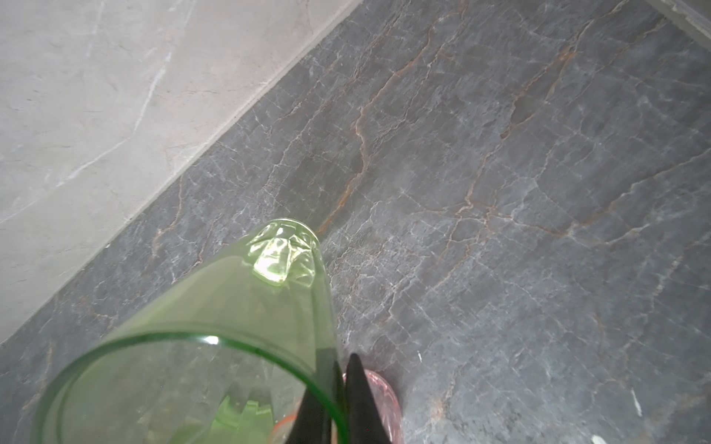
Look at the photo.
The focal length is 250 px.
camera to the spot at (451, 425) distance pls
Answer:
roughly 18.8 centimetres
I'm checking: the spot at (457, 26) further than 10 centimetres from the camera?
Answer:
yes
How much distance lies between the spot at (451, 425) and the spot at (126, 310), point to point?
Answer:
roughly 39.9 centimetres
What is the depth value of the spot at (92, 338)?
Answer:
roughly 35.3 centimetres
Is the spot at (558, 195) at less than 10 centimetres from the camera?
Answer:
no
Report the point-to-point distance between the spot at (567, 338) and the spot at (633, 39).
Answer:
roughly 20.0 centimetres
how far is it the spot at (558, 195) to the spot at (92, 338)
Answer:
roughly 56.6 centimetres
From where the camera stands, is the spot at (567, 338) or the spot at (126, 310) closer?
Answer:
the spot at (567, 338)
